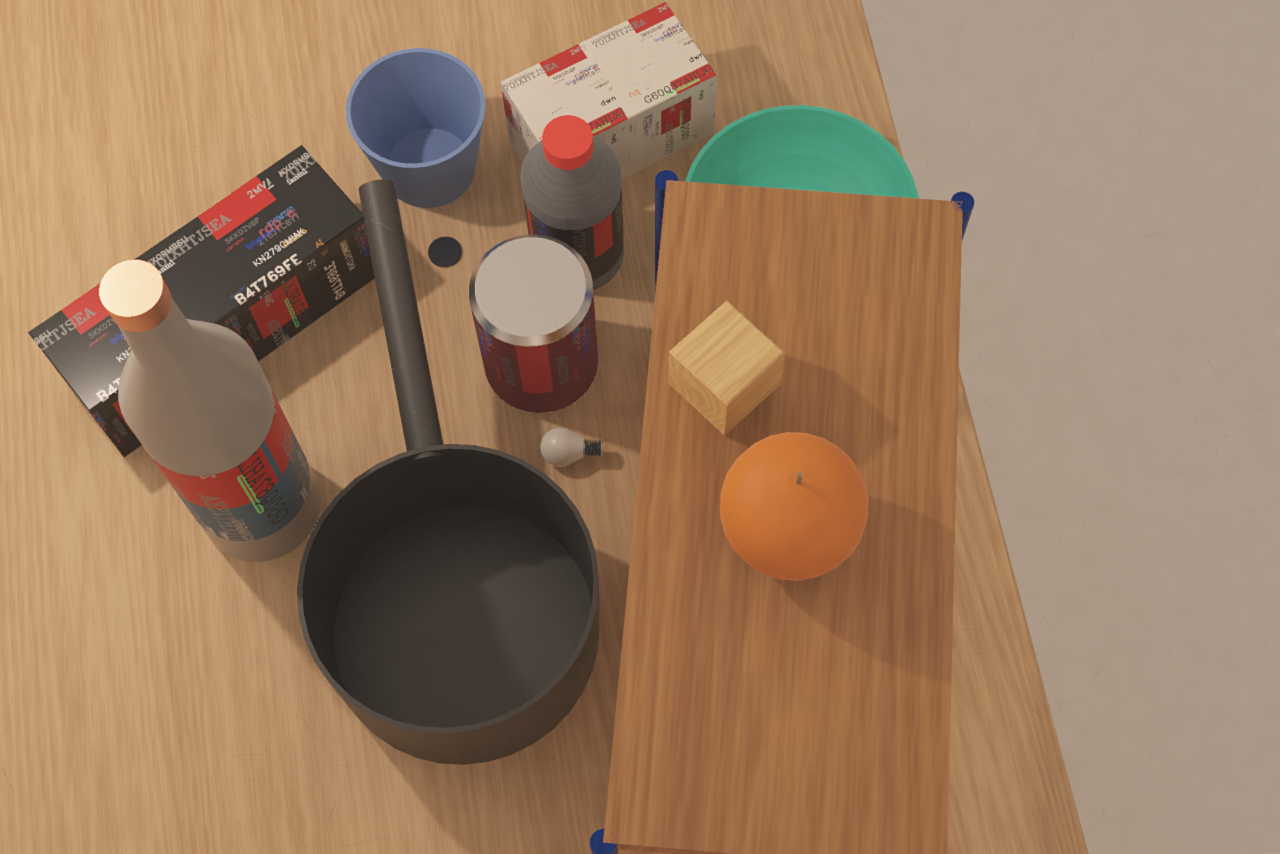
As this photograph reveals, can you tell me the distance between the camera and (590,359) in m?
1.124

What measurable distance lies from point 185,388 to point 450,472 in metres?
0.203

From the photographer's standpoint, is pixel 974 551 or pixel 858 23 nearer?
pixel 974 551

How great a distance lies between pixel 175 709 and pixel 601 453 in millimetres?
301

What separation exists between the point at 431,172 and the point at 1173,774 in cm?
98.4

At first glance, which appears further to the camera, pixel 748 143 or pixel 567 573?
pixel 748 143

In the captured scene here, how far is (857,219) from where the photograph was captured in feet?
3.147

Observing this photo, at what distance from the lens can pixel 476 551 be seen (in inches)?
43.88

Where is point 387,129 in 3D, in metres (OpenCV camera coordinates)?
(-0.170, -0.200, 1.211)

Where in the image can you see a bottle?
(576, 195)

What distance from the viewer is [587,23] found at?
1.267 meters

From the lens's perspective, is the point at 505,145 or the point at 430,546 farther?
the point at 505,145

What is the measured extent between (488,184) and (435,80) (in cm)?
7.8

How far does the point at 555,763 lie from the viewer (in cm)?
106.8

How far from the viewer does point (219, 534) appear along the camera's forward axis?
1.076m

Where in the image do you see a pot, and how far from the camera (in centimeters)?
[446,569], 111.0 centimeters

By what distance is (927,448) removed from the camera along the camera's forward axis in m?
0.909

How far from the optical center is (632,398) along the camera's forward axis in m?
1.157

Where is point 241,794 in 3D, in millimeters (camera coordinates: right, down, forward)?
(-235, 217, 1063)
